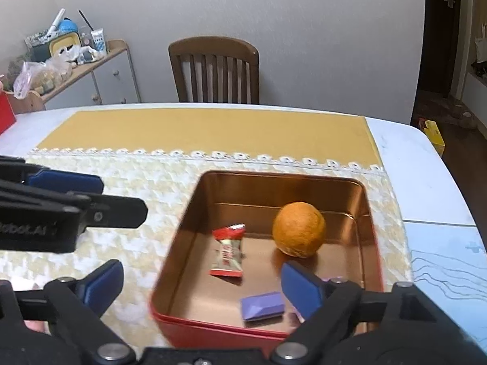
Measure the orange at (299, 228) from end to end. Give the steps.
Real size ≈ 5.3 cm
Opposite edges: (299, 202), (299, 257)
Apparent size = 257 - 202 = 55 px
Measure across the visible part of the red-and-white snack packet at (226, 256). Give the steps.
Real size ≈ 5.1 cm
Opposite edges: (226, 276), (228, 226)
Apparent size = sqrt((228 - 226)^2 + (276 - 226)^2) = 50 px
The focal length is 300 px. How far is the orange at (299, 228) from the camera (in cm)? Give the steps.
Distance from the camera = focal length * real size / apparent size = 300 * 5.3 / 55 = 28.9 cm
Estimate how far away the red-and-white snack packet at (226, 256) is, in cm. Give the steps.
Distance from the camera = focal length * real size / apparent size = 300 * 5.1 / 50 = 30.6 cm
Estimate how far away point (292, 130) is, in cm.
50.0
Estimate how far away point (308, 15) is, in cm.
96.5
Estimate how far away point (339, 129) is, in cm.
49.0
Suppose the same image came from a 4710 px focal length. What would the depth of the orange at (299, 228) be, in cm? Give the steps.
Distance from the camera = focal length * real size / apparent size = 4710 * 5.3 / 55 = 453.9 cm
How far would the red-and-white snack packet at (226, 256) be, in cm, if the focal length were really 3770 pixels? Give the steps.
Distance from the camera = focal length * real size / apparent size = 3770 * 5.1 / 50 = 384.5 cm
